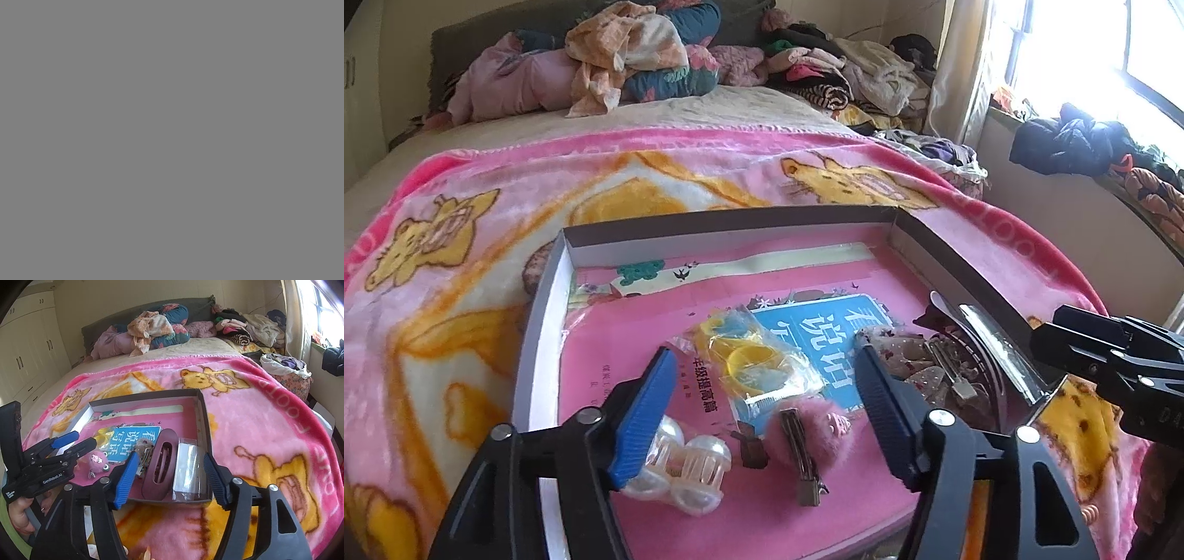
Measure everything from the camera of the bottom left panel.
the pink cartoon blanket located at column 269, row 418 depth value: 22.4 cm
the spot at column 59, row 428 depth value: 30.6 cm
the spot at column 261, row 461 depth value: 16.2 cm
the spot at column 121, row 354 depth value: 110.4 cm
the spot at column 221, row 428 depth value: 22.7 cm
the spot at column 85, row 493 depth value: 6.1 cm
